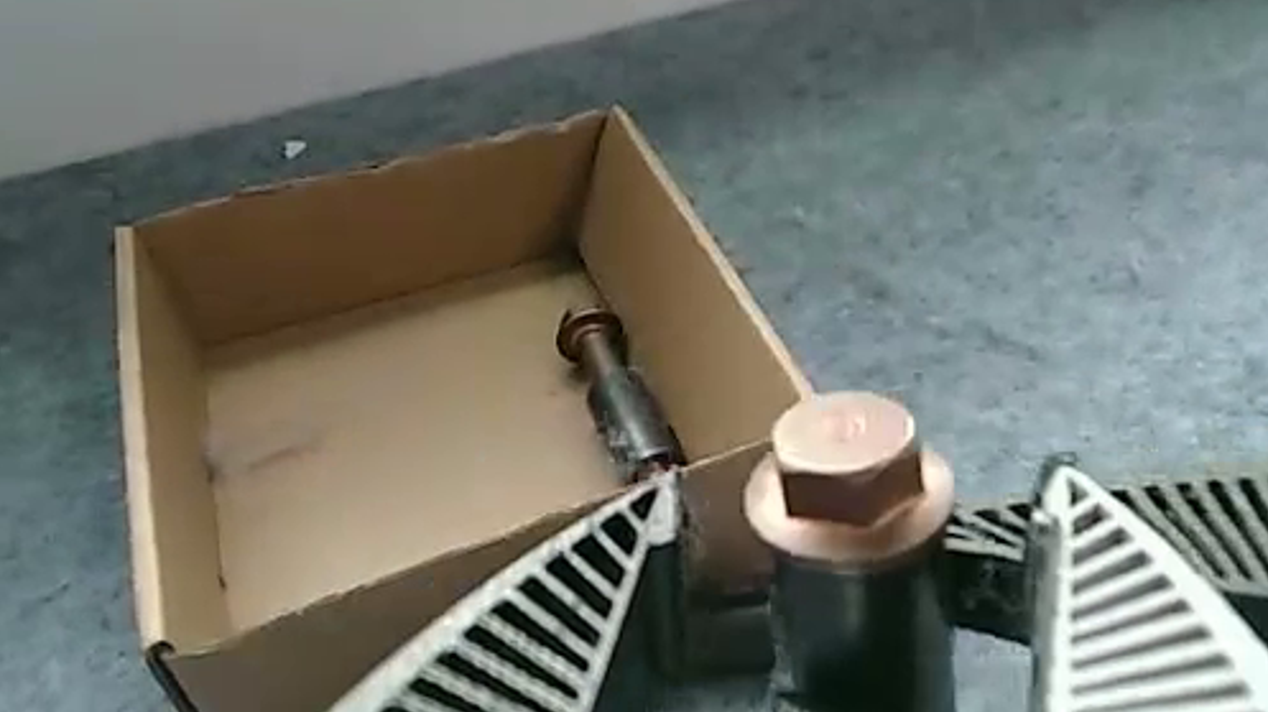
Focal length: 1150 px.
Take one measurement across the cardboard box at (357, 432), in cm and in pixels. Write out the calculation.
Physical size ~ 15.2 cm
Edges: (132, 522), (742, 281)
Apparent size = sqrt((742 - 132)**2 + (522 - 281)**2) = 656 px
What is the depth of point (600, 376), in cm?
33.3
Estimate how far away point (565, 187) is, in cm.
37.9
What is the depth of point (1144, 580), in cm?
9.9
